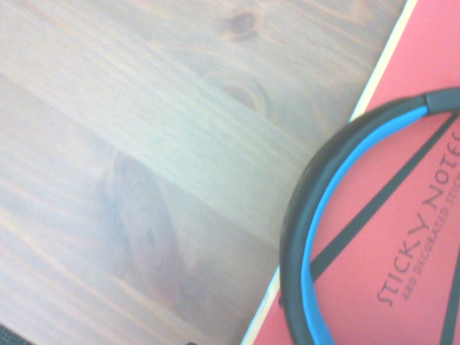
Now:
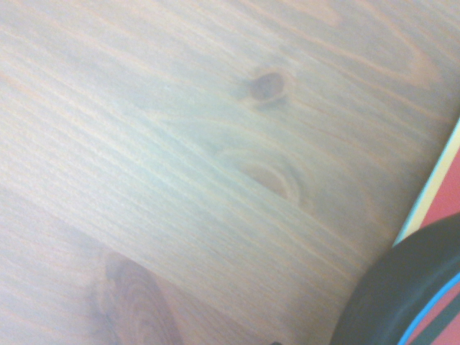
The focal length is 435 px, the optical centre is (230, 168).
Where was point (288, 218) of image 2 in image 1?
[257, 126]
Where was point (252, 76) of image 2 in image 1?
[229, 16]
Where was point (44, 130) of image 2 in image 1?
[71, 56]
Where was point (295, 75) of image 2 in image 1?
[262, 15]
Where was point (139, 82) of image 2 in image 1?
[142, 20]
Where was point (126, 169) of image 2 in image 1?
[132, 86]
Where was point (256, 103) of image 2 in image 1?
[233, 36]
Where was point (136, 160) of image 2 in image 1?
[139, 80]
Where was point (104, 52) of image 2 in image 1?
out of view
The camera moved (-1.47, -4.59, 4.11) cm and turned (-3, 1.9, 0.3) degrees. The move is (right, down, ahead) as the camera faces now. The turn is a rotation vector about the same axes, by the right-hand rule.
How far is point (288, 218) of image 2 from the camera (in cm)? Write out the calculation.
Same point in image 1: (257, 126)
Lens distortion: small
Without the rotation = (257, 126) rotated by (3, -1.9, -0.3) degrees = (242, 103)
Disparity in y = 103 − 218 = -115 px
Pixels from centre = 103 − 168 = -65 px
Depth = (focal length × move down − pixels from centre × move ahead) ÷ disparity = (435 × (-4.59) − (-65) × 4.11) ÷ (-115) = (-1996.65 − (-267.15)) ÷ (-115) = -1729.5 ÷ (-115) = 15.0 cm
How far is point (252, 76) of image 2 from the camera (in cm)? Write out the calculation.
Same point in image 1: (229, 16)
Lens distortion: small
Without the rotation = (229, 16) rotated by (3, -1.9, -0.3) degrees = (214, -10)
Disparity in y = -10 − 76 = -86 px
Pixels from centre = -10 − 168 = -178 px
Depth = (focal length × move down − pixels from centre × move ahead) ÷ disparity = (435 × (-4.59) − (-178) × 4.11) ÷ (-86) = (-1996.65 − (-731.58)) ÷ (-86) = -1265.07 ÷ (-86) = 14.7 cm
